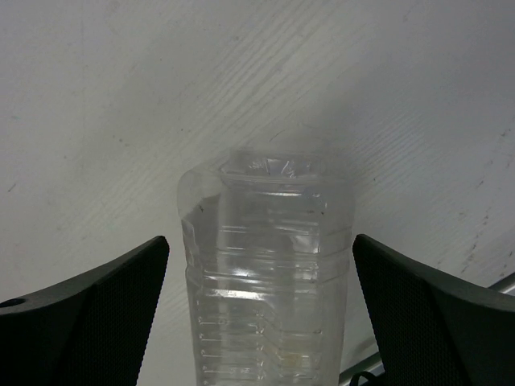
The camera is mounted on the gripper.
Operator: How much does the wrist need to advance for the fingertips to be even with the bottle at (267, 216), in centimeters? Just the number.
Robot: 4.1
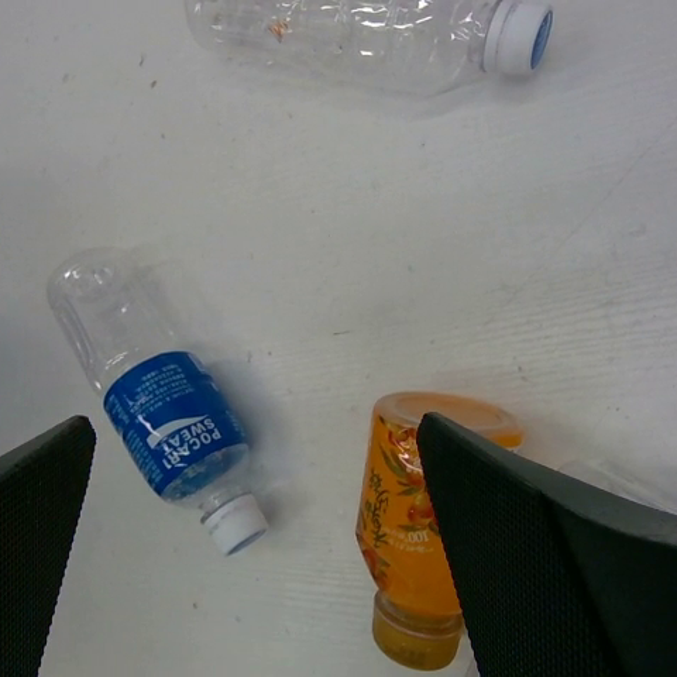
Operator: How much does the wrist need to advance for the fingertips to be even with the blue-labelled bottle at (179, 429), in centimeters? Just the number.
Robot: 7.6
